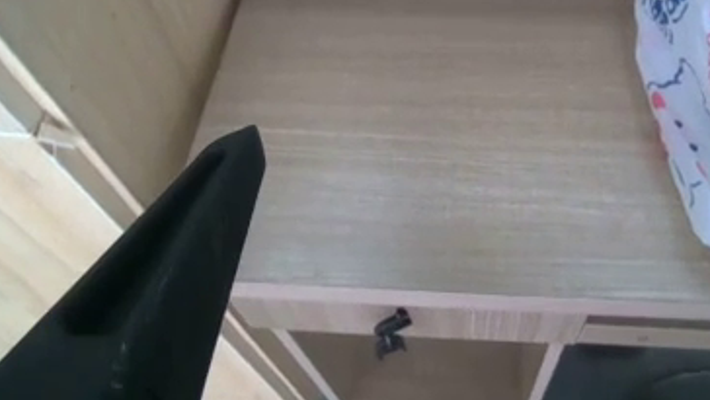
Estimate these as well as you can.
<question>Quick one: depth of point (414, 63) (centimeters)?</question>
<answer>49.6</answer>
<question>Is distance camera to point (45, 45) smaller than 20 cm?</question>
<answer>no</answer>
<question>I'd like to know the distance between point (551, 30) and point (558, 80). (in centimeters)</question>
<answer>5.3</answer>
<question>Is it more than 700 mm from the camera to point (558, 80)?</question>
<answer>no</answer>
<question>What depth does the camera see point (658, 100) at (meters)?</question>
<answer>0.422</answer>
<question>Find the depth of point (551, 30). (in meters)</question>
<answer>0.498</answer>
